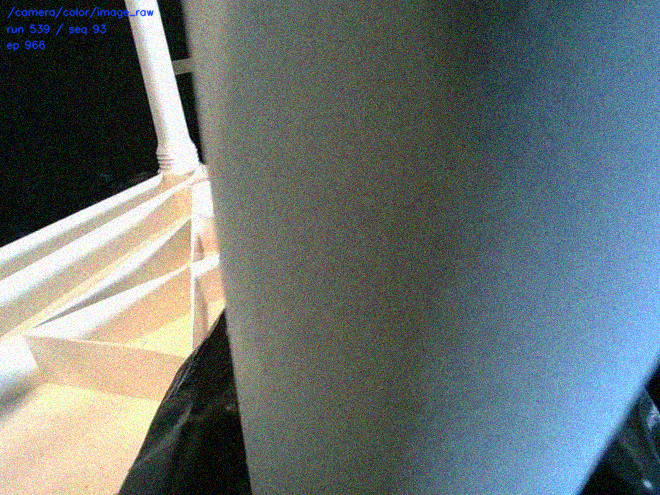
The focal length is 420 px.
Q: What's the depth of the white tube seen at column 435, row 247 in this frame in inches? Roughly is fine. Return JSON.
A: {"estimate_in": 2}
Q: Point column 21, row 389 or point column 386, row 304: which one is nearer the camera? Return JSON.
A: {"estimate": "point column 386, row 304"}
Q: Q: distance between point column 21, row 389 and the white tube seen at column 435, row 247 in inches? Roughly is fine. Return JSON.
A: {"estimate_in": 11}
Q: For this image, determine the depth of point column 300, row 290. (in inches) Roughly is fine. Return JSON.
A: {"estimate_in": 2}
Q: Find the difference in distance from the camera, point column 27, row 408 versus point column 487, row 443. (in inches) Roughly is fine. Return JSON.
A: {"estimate_in": 6}
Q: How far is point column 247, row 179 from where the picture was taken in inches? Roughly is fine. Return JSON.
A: {"estimate_in": 2}
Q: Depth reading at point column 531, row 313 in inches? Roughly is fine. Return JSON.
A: {"estimate_in": 2}
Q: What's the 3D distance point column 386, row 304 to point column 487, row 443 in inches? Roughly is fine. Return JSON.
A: {"estimate_in": 1}
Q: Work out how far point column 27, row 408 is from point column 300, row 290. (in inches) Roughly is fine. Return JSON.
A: {"estimate_in": 9}
